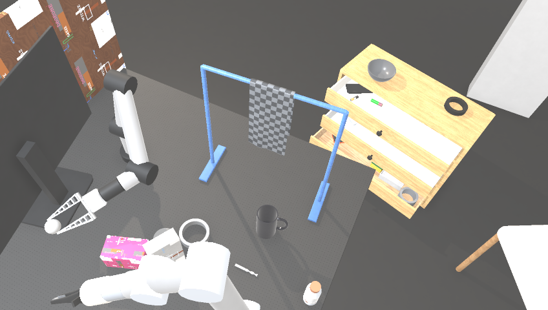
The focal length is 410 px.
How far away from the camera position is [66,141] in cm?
134.3

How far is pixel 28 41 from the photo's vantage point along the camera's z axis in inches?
49.47

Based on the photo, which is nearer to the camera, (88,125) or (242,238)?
(242,238)

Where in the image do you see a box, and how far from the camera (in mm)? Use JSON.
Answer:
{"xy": [166, 246], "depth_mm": 1120}

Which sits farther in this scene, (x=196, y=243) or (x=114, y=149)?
(x=114, y=149)

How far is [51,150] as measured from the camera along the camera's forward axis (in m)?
1.275

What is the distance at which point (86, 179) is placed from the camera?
1.401 metres

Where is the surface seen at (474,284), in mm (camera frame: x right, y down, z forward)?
(1025, 664, 2106)

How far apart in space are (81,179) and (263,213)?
2.094 feet

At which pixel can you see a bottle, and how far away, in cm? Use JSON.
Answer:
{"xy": [312, 293], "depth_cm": 114.5}

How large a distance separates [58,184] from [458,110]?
174.2 centimetres

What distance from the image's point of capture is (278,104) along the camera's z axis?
1.097 metres

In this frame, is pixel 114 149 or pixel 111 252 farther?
pixel 114 149

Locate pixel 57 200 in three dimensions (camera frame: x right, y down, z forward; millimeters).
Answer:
(-695, 146, 1317)

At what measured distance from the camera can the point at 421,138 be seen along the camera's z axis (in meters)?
2.041

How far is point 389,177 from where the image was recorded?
7.524ft

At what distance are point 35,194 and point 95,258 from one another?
0.264m

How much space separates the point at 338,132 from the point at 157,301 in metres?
0.608

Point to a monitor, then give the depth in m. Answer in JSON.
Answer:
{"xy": [39, 138], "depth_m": 1.208}

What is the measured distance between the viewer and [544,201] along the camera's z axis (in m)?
2.428

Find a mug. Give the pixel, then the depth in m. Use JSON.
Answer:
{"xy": [268, 217], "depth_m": 1.337}
